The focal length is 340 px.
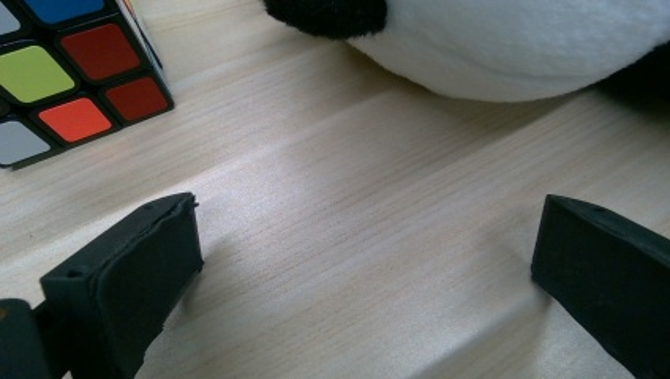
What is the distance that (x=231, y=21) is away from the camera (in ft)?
0.468

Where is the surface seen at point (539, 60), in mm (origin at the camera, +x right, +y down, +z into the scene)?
(42, -27, 70)

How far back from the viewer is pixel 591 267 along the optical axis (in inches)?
2.69

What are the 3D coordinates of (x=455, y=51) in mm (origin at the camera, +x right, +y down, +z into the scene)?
(27, -31, 77)

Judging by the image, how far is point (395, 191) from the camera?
0.107 meters

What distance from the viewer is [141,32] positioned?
0.368 feet

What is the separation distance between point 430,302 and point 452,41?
65mm

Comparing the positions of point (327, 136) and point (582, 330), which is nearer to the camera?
point (582, 330)

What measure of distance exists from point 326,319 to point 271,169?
4.9cm

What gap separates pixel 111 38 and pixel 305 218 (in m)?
0.072

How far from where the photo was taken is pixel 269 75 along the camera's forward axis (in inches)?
5.08

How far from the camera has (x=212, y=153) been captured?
0.373 feet

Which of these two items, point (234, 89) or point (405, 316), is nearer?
point (405, 316)

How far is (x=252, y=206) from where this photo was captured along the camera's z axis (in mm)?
106

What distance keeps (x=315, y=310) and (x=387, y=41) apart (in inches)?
2.85

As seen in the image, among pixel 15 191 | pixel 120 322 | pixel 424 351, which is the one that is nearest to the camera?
pixel 120 322

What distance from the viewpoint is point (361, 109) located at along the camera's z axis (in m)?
0.122

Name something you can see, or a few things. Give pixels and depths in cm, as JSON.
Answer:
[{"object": "colour cube", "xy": [71, 71], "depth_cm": 9.3}]
